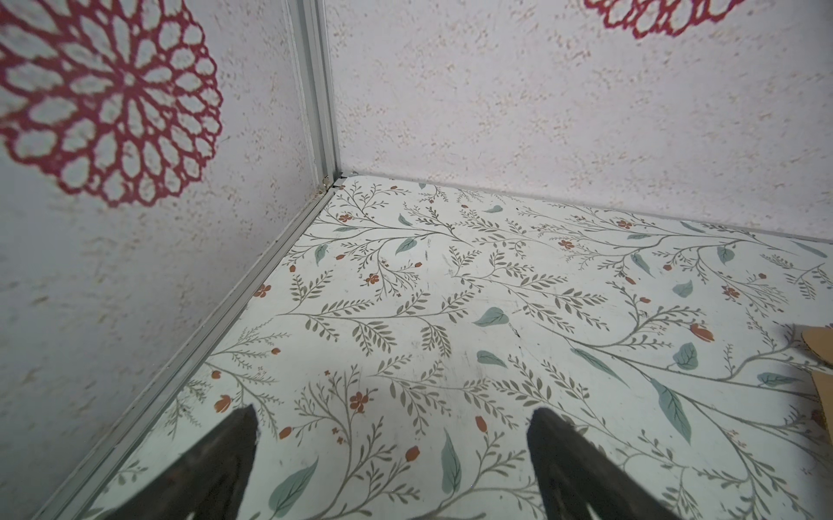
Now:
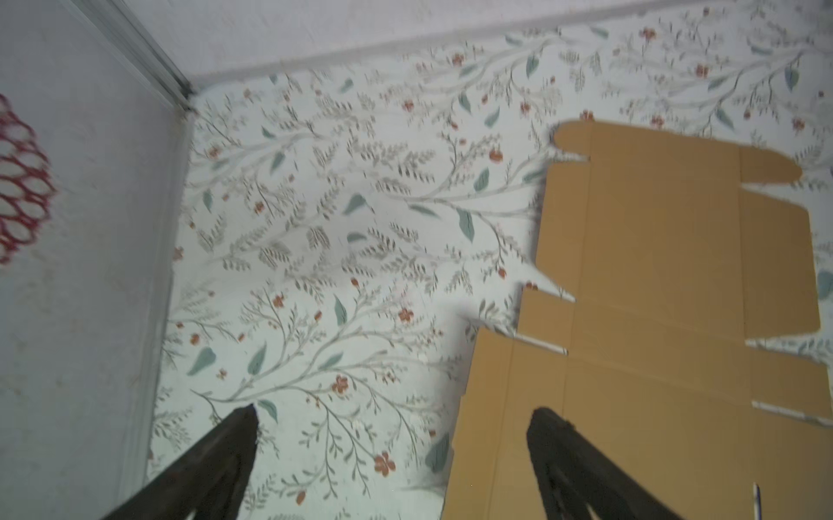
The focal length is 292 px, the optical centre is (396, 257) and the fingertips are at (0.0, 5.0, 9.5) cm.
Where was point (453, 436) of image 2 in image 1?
out of view
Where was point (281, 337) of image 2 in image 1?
[344, 464]
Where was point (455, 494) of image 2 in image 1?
out of view
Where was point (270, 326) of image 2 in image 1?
[334, 436]
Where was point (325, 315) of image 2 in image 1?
[423, 459]
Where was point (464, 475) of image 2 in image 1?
out of view
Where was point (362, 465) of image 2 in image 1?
out of view
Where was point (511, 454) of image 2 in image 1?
out of view
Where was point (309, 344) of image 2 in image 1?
[386, 502]
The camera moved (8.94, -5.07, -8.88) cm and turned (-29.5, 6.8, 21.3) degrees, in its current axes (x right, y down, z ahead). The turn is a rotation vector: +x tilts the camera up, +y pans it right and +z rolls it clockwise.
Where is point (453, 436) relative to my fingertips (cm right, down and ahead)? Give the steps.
In image 1: out of view, so can't triangulate
Depth by eye ≈ 25.2 cm
Right of the camera ≈ 4.9 cm
Down from the camera ≈ 14.5 cm
From the fingertips = (right, down, depth) - fingertips = (4.9, 14.5, 25.2) - (0.0, 5.0, 9.5) = (4.9, 9.5, 15.7) cm
If I closed now, would that point be between the fingertips? no
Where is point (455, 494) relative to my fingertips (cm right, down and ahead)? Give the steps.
In image 1: out of view, so can't triangulate
Depth by eye ≈ 23.7 cm
Right of the camera ≈ 4.8 cm
Down from the camera ≈ 18.1 cm
From the fingertips = (right, down, depth) - fingertips = (4.8, 18.1, 23.7) - (0.0, 5.0, 9.5) = (4.8, 13.1, 14.2) cm
If I closed now, would that point be between the fingertips? no
